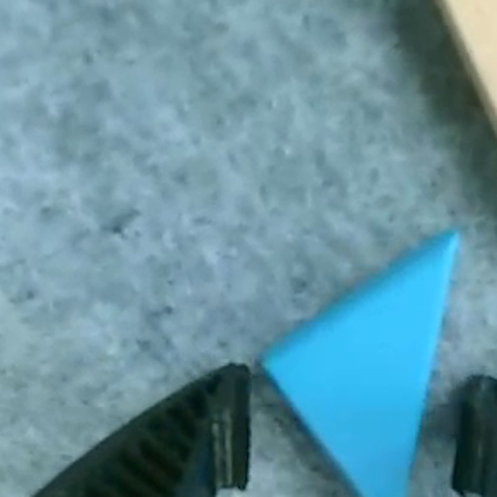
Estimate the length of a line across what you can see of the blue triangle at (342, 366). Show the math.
Real size ≈ 2.4 cm
Opposite edges: (265, 351), (427, 383)
Size in the image = √((427 − 265)² + (383 − 351)²) = 165 px
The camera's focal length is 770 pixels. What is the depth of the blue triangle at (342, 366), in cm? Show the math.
Depth = focal length × real size / size in the image = 770 × 2.4 / 165 = 11.2 cm
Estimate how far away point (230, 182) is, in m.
0.113
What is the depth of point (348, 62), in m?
0.109
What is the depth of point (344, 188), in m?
0.112
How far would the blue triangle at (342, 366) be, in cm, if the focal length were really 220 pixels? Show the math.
Depth = focal length × real size / size in the image = 220 × 2.4 / 165 = 3.2 cm
